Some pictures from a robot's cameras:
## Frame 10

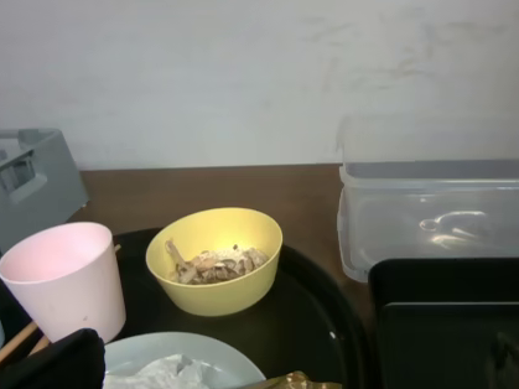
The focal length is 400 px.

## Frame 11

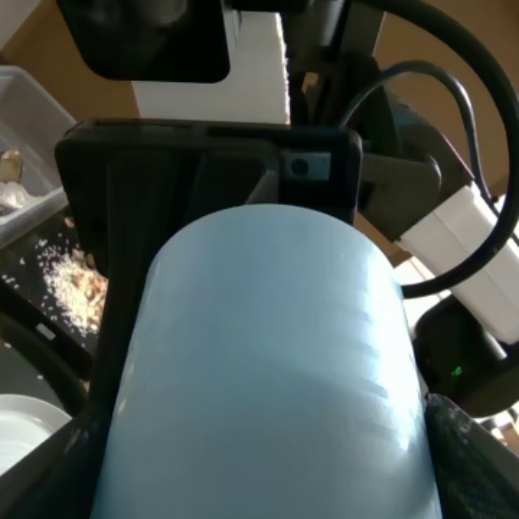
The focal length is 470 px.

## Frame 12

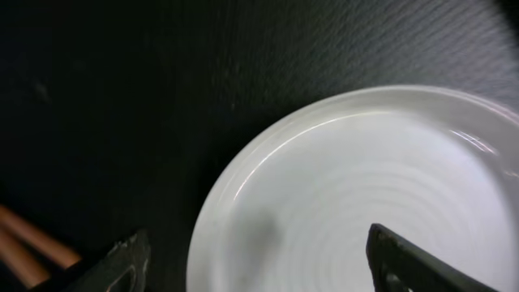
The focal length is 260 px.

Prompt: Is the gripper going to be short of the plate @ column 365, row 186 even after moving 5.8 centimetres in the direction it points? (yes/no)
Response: No.

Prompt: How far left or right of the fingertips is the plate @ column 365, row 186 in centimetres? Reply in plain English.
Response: 5.5 centimetres right, roughly.

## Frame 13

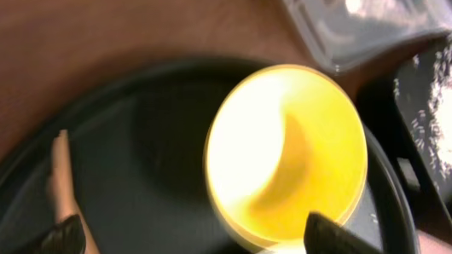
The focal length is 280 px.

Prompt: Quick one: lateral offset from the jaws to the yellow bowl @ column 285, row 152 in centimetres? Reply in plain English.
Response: Something like 7.5 centimetres right.

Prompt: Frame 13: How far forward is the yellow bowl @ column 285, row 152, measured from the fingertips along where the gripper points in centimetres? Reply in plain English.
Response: 13.0 centimetres.

